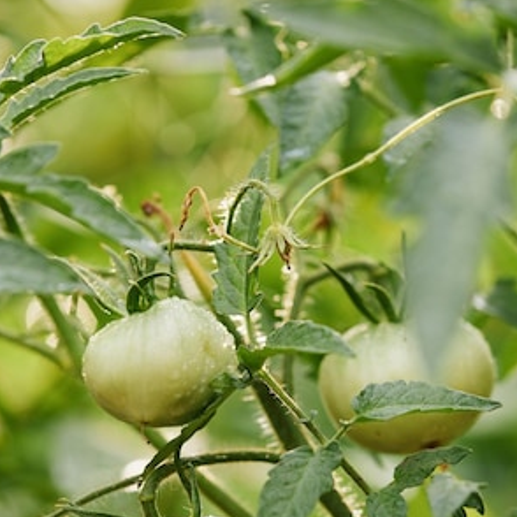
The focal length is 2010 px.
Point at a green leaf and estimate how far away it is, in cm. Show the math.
Location: (452, 218)
Edges: (429, 366), (475, 108)
Size in pixels = √((475 − 429)² + (366 − 108)²) = 262 px
Real size ≈ 6.9 cm
Distance = focal length × real size ÷ size in pixels = 2010 × 6.9 ÷ 262 = 52.9 cm
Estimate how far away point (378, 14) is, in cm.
56.4
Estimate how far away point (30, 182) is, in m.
0.614
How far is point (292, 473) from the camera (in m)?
0.660
